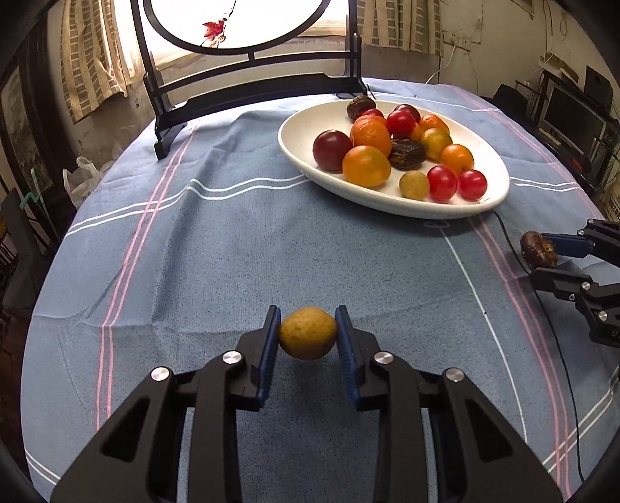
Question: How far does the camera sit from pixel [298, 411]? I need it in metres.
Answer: It's 0.106 metres away.

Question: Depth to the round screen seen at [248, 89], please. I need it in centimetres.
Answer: 32.1 centimetres, roughly.

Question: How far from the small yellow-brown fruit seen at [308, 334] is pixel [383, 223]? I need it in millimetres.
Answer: Around 113 millimetres, point to point.

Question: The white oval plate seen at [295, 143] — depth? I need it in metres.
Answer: The camera is 0.230 metres from the white oval plate seen at [295, 143].

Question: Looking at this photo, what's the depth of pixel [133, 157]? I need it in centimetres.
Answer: It's about 30.9 centimetres away.

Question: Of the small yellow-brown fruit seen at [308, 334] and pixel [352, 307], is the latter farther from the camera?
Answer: yep

